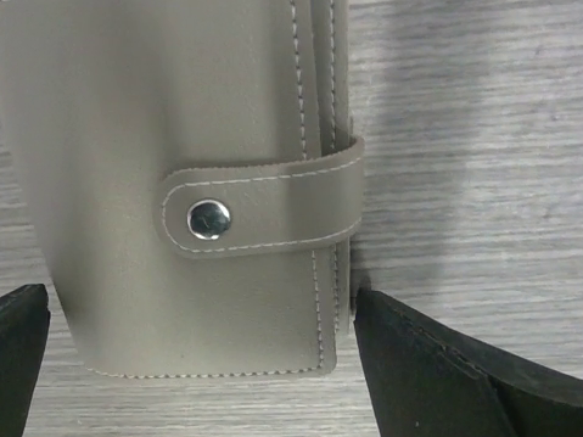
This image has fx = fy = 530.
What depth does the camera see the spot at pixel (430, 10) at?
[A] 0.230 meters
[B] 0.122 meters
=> [B] 0.122 meters
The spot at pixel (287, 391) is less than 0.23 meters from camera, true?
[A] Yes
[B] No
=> [A] Yes
